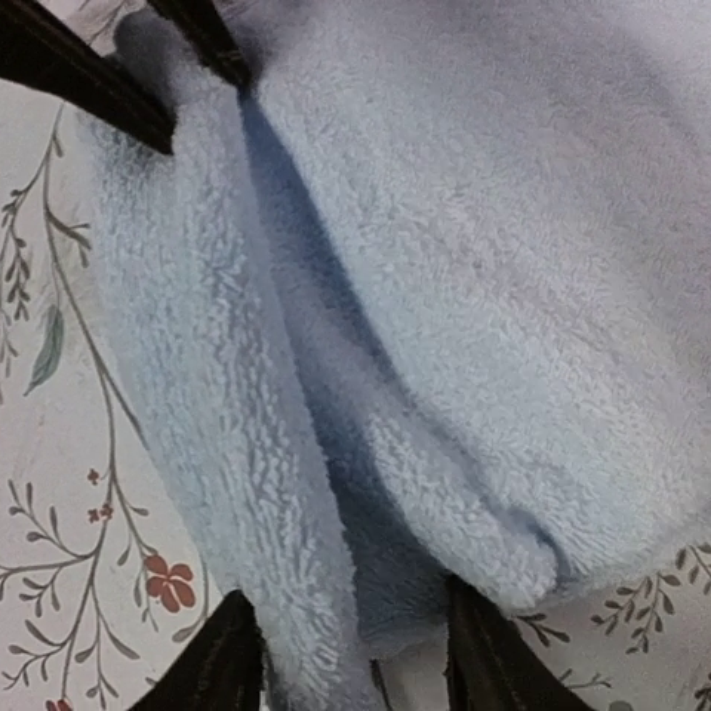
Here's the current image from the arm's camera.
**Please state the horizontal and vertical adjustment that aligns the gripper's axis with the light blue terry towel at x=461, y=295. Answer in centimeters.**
Right: 2.2 cm, up: 5.5 cm

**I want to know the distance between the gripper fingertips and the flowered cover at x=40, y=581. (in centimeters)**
Around 9.5 cm

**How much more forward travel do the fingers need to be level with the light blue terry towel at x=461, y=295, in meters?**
Around 0.032 m

